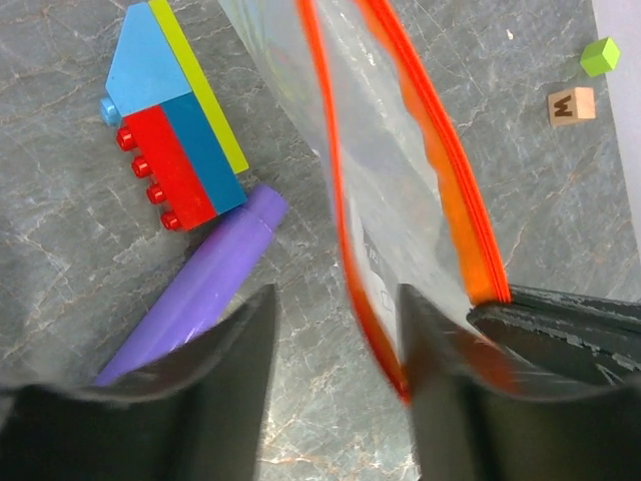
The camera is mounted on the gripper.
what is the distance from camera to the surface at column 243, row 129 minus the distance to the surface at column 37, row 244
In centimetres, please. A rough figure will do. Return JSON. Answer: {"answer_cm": 5}
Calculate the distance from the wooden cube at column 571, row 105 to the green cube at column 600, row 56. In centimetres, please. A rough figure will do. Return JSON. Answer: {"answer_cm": 8}
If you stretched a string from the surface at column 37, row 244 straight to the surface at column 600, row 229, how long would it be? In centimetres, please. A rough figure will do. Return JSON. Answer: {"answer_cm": 51}
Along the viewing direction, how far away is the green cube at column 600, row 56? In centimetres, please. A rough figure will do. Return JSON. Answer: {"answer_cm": 42}
